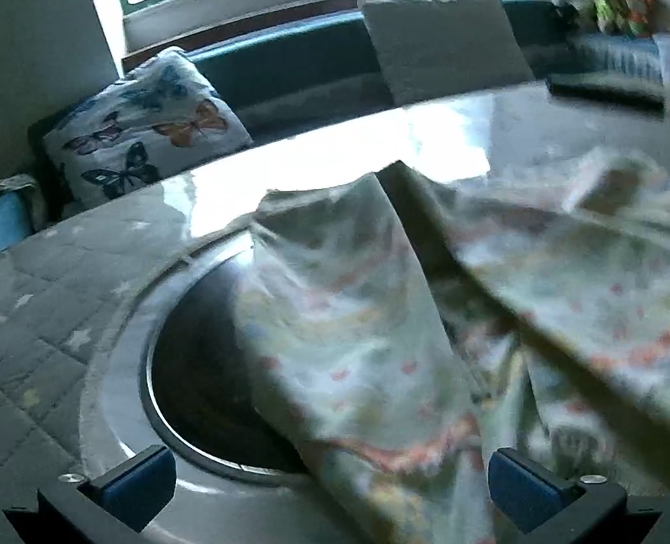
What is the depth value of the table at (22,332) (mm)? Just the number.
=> 354
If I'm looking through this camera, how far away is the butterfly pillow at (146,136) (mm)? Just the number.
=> 1486
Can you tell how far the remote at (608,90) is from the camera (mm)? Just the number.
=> 532
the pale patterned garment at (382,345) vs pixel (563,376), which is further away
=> pale patterned garment at (382,345)
